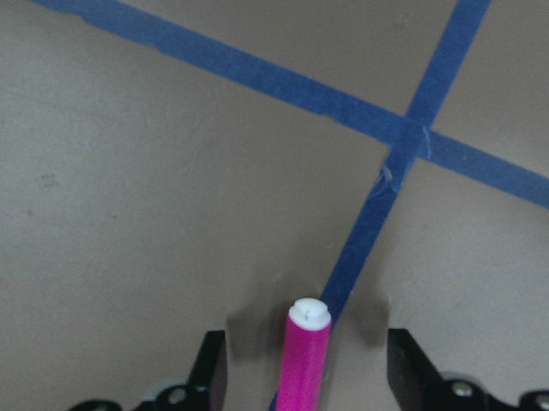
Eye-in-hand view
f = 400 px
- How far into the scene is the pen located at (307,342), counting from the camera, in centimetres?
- 14.3 centimetres.
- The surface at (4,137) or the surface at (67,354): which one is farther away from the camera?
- The surface at (67,354).
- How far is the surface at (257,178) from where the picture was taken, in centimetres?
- 14.0 centimetres.
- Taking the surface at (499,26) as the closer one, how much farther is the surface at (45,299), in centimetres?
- 2.7 centimetres.
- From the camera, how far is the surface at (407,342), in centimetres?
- 14.0 centimetres.
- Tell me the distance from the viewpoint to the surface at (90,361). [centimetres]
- 16.0 centimetres.
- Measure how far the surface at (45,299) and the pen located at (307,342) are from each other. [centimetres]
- 10.1 centimetres.
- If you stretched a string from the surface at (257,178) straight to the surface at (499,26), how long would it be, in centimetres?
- 9.2 centimetres.
